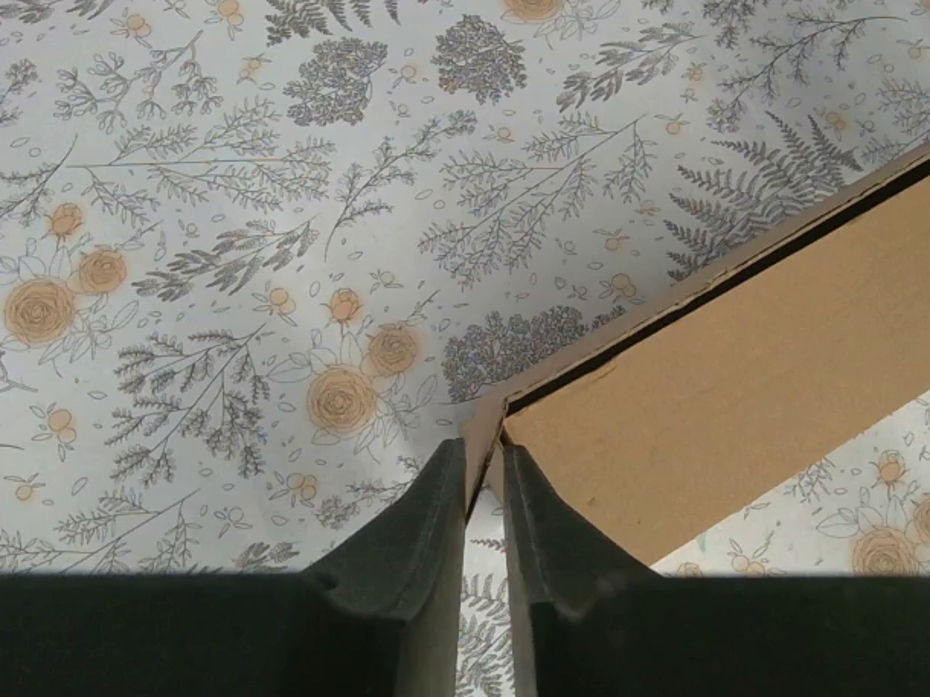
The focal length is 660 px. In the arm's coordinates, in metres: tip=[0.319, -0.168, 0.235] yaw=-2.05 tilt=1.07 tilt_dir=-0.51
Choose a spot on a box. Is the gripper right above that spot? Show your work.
Box: at (676, 414)
Spot straight below the gripper: (471, 484)
Offset right in the picture ≈ 0.057 m
Offset up in the picture ≈ 0.015 m
Picture right, in the arm's axes = (cos(yaw), sin(yaw)) = (cos(-2.05), sin(-2.05)) = (-0.461, -0.887)
Picture up, in the arm's axes = (-sin(yaw), cos(yaw)) = (0.887, -0.461)
Move = offset right × picture right + offset up × picture up = 0.057 × (-0.461, -0.887) + 0.015 × (0.887, -0.461) = (-0.013, -0.057) m
New position = tip + move = (0.319, -0.168) + (-0.013, -0.057) = (0.306, -0.225) m
Distance to move = √((-0.013)² + (-0.057)²) = 0.058 m
Lined up (within 0.02 m)? 0.058 ≥ 0.02, so no
